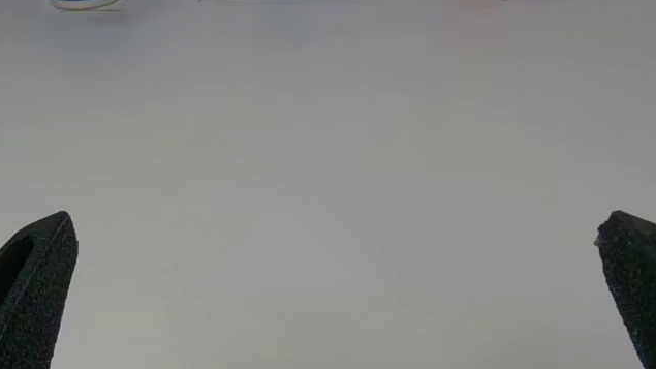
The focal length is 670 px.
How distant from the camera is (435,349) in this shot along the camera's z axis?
267mm

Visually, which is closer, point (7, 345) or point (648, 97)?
point (7, 345)

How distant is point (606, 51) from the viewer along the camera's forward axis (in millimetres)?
476

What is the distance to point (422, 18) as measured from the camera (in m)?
0.52

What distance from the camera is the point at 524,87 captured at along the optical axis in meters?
0.44

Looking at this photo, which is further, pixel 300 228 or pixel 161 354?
pixel 300 228

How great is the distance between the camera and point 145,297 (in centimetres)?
28.7

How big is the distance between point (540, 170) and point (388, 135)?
0.279ft

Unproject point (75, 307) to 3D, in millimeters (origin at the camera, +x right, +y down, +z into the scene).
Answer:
(-110, 53, 280)

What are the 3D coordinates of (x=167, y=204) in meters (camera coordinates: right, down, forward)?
(-0.082, 0.010, 0.338)

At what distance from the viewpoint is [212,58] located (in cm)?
46.5

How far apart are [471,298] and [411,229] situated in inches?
1.96

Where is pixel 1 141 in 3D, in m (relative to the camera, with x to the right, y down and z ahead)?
(-0.192, -0.026, 0.383)

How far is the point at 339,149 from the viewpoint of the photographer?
37.9 centimetres

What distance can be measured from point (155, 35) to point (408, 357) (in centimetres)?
33.2

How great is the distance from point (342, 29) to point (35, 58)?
21.9 cm

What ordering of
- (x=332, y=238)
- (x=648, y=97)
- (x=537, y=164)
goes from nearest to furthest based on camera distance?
(x=332, y=238)
(x=537, y=164)
(x=648, y=97)

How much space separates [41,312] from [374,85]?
355 millimetres

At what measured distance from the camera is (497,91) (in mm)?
431

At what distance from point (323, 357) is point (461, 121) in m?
0.19

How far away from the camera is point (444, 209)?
0.34m

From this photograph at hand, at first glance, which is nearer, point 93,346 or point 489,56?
point 93,346

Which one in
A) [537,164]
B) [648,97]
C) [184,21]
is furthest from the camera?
[184,21]
